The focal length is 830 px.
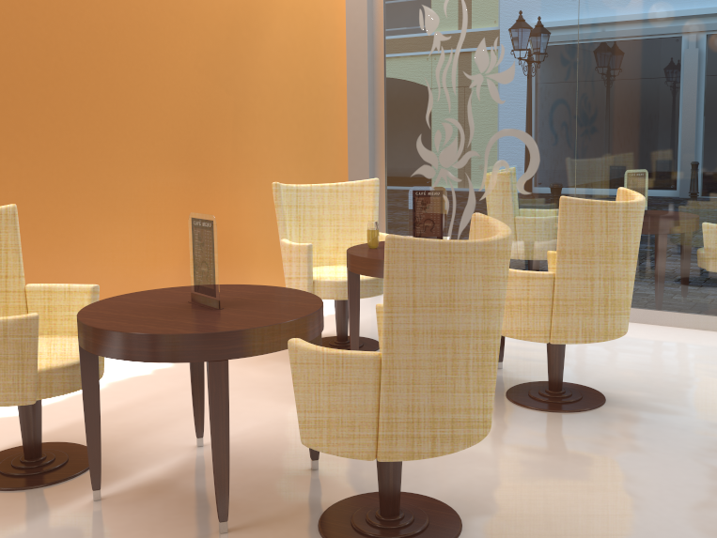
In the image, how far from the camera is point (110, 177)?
4684 millimetres

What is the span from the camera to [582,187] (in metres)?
5.74

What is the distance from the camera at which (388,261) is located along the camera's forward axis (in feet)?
7.42

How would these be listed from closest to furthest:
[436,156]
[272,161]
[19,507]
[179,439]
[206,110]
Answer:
[19,507], [179,439], [206,110], [272,161], [436,156]

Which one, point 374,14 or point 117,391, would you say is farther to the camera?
point 374,14

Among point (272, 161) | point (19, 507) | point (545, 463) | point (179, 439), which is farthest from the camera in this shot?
point (272, 161)

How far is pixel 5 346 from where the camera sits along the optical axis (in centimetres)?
292

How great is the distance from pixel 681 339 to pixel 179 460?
10.8 feet

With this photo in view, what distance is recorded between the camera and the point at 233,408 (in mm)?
4003

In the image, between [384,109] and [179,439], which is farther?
[384,109]

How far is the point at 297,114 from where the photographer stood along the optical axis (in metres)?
6.06

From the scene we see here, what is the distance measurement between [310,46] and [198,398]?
11.3ft

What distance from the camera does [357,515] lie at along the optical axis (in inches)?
111

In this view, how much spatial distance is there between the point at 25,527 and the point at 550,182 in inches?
164

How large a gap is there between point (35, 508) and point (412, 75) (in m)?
4.37

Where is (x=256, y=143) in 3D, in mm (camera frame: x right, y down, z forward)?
(-703, -865, 5704)

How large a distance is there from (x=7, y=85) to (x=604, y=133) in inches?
146

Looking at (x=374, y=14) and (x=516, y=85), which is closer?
(x=516, y=85)

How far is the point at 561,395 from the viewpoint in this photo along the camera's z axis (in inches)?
159

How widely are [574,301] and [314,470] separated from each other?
1.36 metres

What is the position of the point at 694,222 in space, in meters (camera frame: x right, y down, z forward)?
(2.18, -0.30, 5.36)

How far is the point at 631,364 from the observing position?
183 inches

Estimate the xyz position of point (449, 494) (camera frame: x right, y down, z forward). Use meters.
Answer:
(0.33, 0.81, 3.02)
